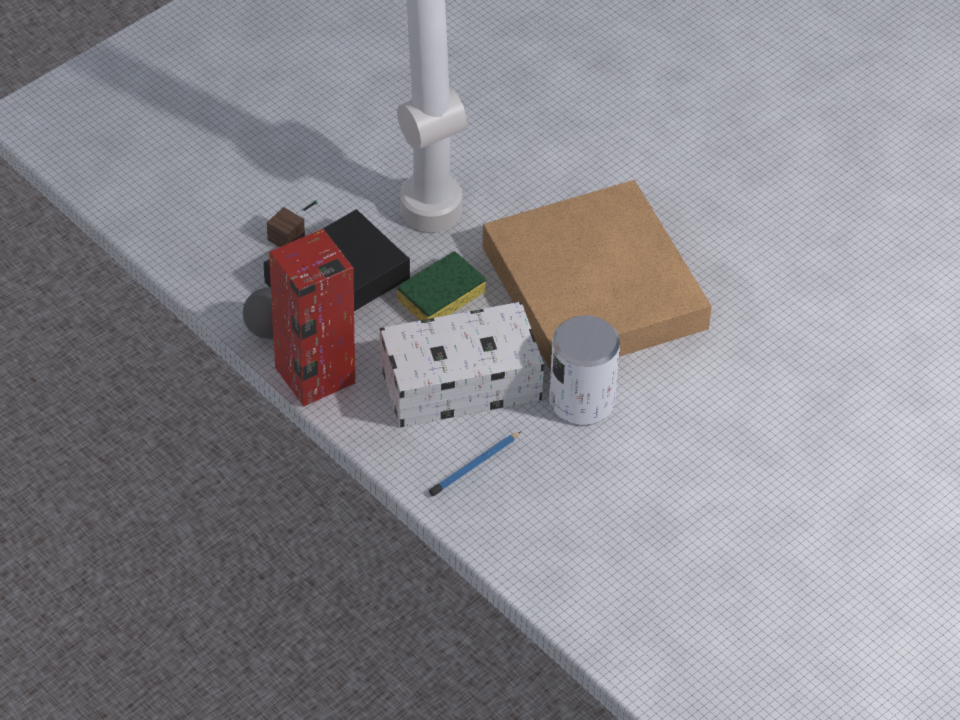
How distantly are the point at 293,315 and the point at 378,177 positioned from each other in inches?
14.98

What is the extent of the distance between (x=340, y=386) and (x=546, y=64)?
0.579 meters

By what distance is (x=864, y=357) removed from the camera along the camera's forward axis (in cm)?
337.4

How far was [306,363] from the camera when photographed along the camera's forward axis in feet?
10.685

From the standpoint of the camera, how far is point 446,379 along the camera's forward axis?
3.256 m

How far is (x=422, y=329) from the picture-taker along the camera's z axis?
330.2cm

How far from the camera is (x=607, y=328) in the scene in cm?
325.0

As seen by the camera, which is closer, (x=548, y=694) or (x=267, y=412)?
(x=548, y=694)

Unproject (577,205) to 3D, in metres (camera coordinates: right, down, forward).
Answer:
(0.114, -0.181, 3.460)

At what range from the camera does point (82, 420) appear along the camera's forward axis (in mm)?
4295

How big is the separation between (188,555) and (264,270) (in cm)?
84.0

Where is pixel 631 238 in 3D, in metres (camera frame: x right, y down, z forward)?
(0.176, -0.141, 3.428)

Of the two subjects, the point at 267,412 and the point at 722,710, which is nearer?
the point at 722,710

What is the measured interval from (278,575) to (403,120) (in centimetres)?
95.9

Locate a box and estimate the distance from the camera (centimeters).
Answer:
(597,269), 339.6 centimeters

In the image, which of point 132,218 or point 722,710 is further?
point 132,218

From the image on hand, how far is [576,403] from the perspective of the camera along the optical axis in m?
3.270

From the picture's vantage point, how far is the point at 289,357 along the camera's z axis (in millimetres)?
3283
